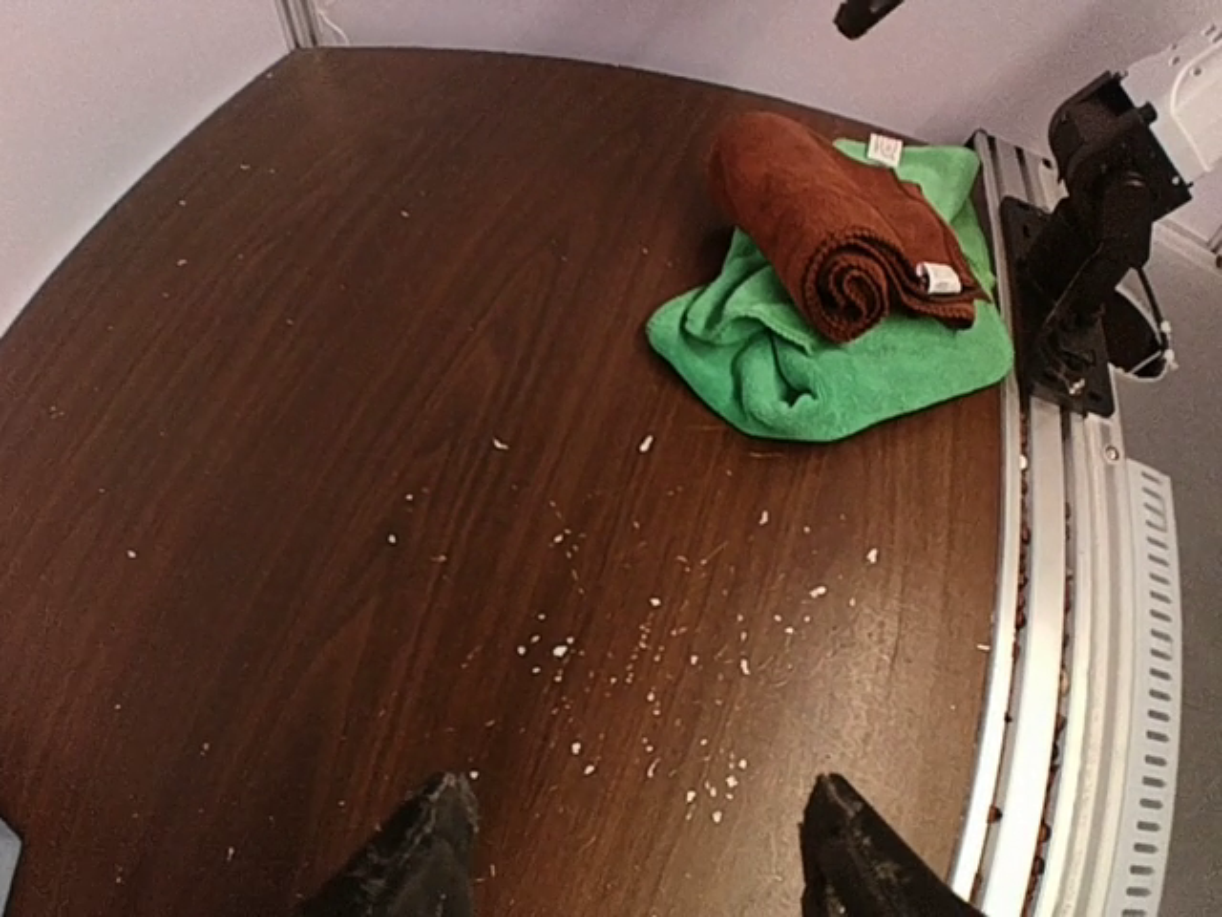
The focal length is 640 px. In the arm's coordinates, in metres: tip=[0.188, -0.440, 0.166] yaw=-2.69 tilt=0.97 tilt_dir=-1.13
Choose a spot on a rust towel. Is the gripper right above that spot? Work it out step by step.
Rust towel: at (846, 230)
Going straight down, the gripper lands at: (626, 821)
Gap right in the picture ≈ 0.090 m
Gap up in the picture ≈ 0.214 m
Picture right, in the arm's axes = (cos(yaw), sin(yaw)) = (cos(-2.69), sin(-2.69)) = (-0.900, -0.436)
Picture up, in the arm's axes = (-sin(yaw), cos(yaw)) = (0.436, -0.900)
Move = gap right × picture right + gap up × picture up = 0.090 × (-0.900, -0.436) + 0.214 × (0.436, -0.900) = (0.012, -0.232) m
Target = tip + move = (0.188, -0.440) + (0.012, -0.232) = (0.200, -0.672) m
Distance to move = √(0.012² + (-0.232)²) = 0.232 m
Lined up (within 0.02 m)? 0.232 ≥ 0.02, so no
